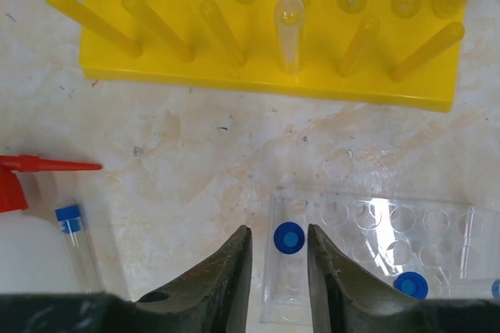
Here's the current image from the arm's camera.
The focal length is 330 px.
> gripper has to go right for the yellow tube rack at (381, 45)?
Yep
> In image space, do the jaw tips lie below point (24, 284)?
Nope
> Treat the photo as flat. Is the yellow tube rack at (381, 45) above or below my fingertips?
Above
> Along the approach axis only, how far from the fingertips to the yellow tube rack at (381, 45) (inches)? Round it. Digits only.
4
